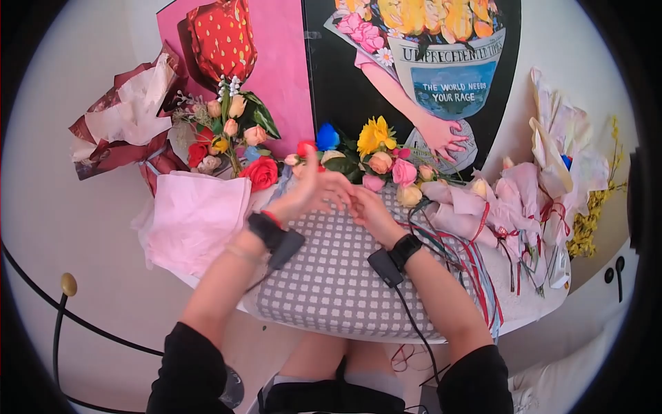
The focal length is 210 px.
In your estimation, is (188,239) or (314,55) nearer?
(314,55)

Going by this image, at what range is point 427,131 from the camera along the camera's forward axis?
43.2cm

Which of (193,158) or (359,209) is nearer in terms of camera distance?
(359,209)

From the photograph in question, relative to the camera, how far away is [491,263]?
333 millimetres

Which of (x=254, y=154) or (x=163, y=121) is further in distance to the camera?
(x=254, y=154)

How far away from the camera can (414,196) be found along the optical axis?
427mm

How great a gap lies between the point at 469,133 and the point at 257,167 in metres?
0.527

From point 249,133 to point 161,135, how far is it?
23.8cm

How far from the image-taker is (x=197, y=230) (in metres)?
0.410

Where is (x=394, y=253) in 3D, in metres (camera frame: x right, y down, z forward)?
(0.121, 0.087, 0.337)

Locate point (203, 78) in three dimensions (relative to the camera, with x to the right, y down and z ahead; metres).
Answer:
(-0.320, -0.333, 0.433)

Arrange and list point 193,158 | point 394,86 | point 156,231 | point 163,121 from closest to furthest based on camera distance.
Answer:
point 163,121 < point 394,86 < point 156,231 < point 193,158

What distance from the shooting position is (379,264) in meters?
0.340

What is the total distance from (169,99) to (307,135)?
35.9 centimetres

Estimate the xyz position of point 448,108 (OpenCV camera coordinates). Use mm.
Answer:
(279, -207, 374)

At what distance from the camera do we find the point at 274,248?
0.315 m

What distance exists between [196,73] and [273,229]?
48.7cm

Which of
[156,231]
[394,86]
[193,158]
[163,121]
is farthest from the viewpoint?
[193,158]

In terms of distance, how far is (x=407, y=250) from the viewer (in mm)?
323

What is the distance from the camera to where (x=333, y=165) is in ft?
1.551

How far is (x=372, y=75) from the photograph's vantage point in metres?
0.370

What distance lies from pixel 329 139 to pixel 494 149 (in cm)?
42.9

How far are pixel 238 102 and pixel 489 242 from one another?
24.80 inches
